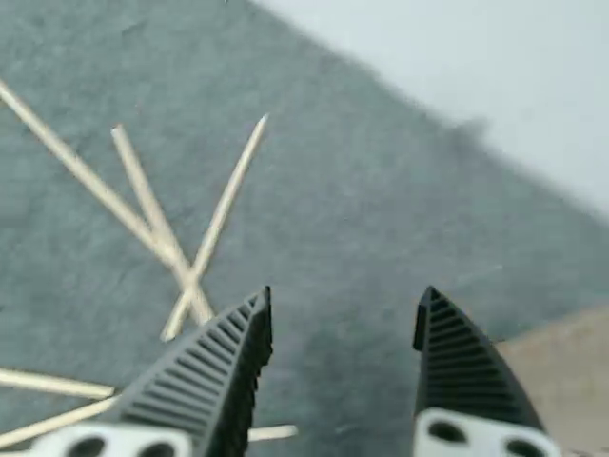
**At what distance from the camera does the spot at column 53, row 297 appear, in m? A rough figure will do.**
0.23 m

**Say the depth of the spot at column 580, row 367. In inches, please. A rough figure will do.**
7 in

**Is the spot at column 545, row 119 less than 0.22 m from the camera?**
no

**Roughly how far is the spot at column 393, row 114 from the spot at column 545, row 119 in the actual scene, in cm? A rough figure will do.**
13 cm

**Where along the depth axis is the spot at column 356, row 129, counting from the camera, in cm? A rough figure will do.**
37 cm

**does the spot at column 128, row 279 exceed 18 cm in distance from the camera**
yes

